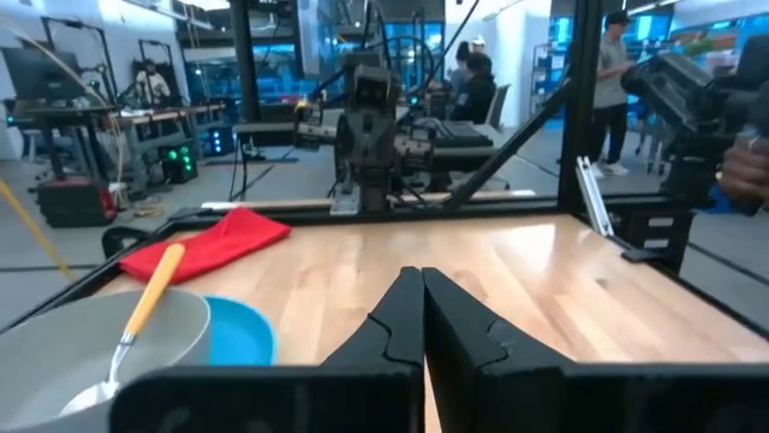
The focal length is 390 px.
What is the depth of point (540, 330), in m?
0.39
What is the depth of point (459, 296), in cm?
8.5
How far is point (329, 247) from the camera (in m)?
0.62
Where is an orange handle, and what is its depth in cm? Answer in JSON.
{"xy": [174, 251], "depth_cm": 37.8}
